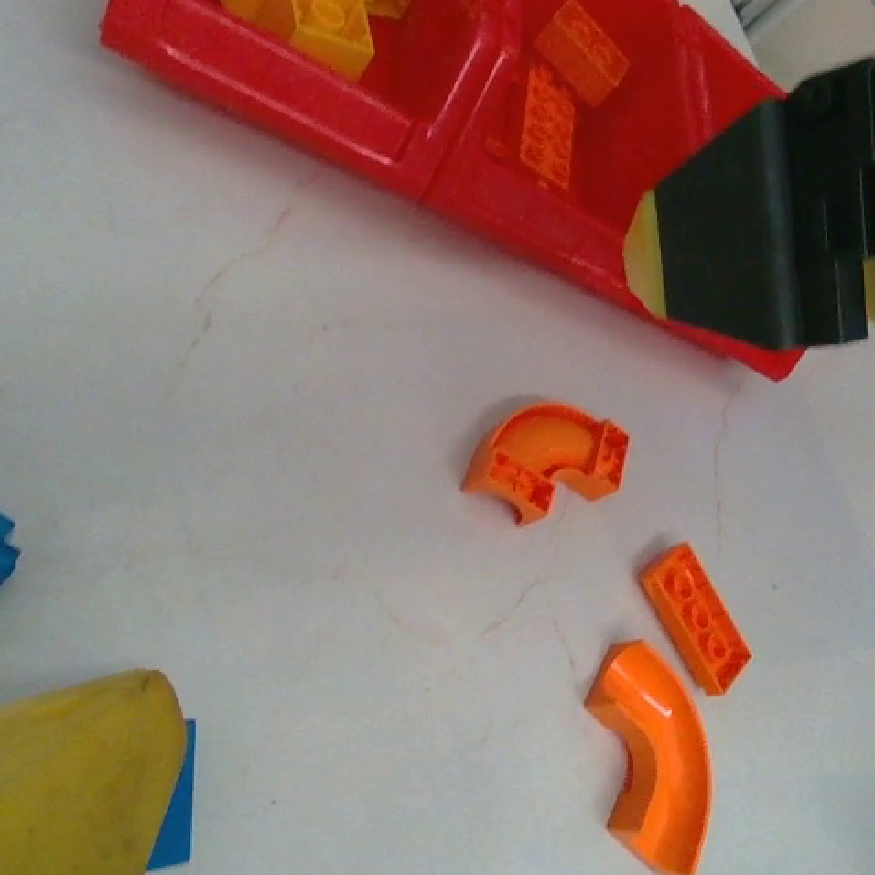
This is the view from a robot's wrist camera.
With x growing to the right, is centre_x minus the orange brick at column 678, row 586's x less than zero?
Yes
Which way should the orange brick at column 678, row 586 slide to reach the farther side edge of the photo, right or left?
Left
